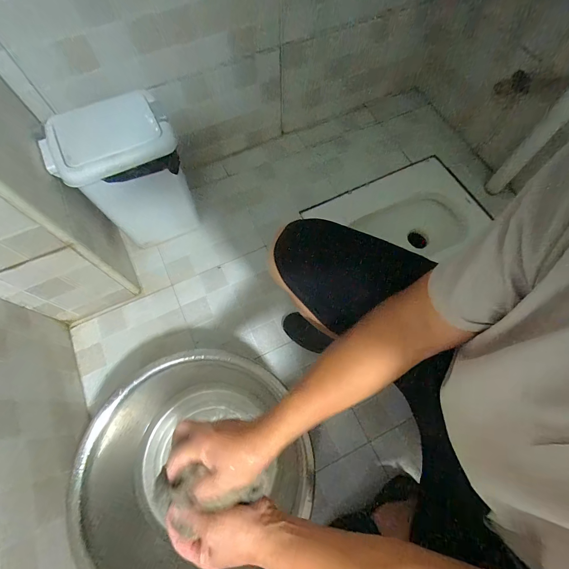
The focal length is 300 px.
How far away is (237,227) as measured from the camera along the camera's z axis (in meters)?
1.03

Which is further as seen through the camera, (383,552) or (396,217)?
(396,217)

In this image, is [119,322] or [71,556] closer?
[71,556]

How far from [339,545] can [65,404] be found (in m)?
0.69

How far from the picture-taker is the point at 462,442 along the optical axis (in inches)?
12.83

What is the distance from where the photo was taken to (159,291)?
89.3 centimetres

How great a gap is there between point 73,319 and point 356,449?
82.4cm

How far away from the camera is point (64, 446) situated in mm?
654

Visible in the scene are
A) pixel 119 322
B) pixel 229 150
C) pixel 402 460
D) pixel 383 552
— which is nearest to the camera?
pixel 383 552

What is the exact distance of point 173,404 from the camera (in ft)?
2.43

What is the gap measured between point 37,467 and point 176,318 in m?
0.42

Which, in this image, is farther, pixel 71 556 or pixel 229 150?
pixel 229 150

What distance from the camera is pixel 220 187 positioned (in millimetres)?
999

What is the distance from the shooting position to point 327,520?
68.1cm

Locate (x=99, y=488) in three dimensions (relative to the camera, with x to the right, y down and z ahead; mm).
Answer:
(-365, 404, 600)

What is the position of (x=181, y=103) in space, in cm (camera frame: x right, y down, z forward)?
(-30.7, -53.6, 90.2)

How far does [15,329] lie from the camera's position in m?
0.65

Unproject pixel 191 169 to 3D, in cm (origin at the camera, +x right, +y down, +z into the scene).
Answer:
(-28.7, -35.6, 93.8)

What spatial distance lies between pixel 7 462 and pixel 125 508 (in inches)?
9.14

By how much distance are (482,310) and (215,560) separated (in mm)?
412

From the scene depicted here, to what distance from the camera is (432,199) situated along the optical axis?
3.468 ft

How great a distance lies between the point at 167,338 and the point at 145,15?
2.513 ft

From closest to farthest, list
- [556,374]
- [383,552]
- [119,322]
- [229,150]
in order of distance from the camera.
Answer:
[556,374] < [383,552] < [119,322] < [229,150]
